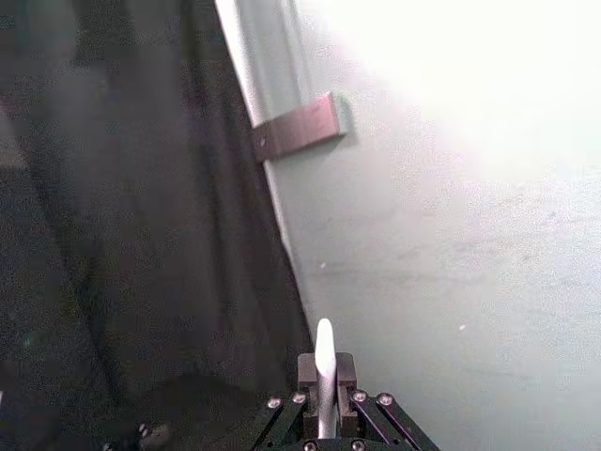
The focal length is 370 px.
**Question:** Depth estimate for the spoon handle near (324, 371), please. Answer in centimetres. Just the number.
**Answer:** 14.1

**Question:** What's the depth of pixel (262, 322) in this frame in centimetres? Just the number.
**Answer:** 94.2

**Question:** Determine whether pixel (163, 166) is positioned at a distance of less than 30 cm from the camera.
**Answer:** No

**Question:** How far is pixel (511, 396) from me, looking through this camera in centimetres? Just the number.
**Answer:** 71.6

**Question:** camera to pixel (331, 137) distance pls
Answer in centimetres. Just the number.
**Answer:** 79.9

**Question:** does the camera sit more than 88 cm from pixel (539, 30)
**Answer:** No

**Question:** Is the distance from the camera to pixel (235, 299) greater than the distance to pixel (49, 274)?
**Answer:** Yes

